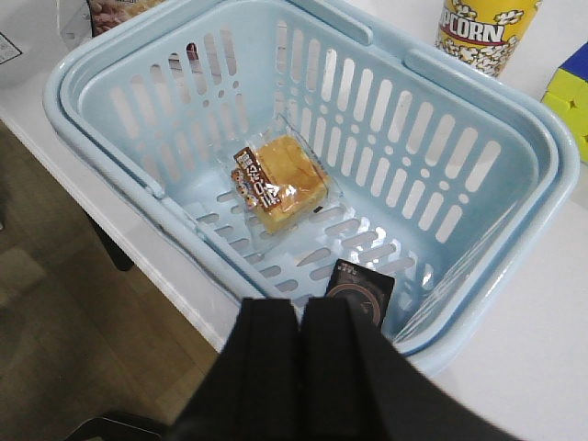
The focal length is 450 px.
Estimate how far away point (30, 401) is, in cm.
109.5
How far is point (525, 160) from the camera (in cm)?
30.1
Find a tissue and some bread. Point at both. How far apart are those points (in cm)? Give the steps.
Tissue: at (363, 287), depth ≈ 38.9 cm
Bread: at (279, 183), depth ≈ 42.0 cm
Difference in the image plane ≈ 11.6 cm
Depth difference = 42.0 - 38.9 = 3.1 cm
Total distance = √(difference in the image plane² + depth difference²) = √(11.6² + 3.1²) = 12.0 cm
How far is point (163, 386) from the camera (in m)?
1.116
